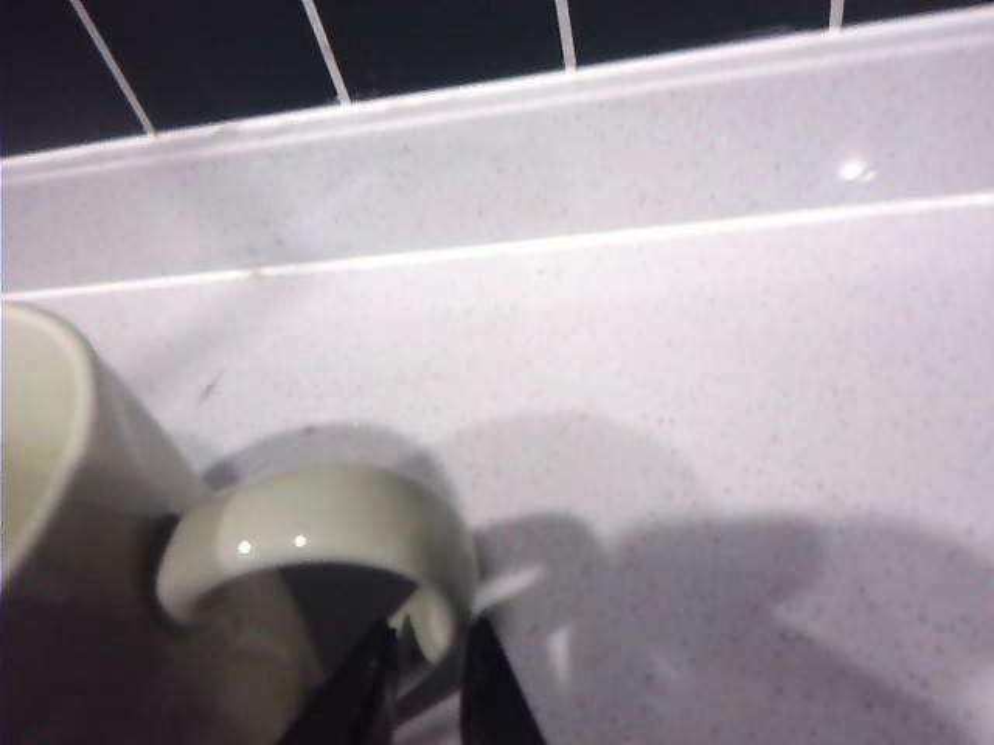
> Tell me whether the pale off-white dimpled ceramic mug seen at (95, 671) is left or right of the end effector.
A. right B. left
B
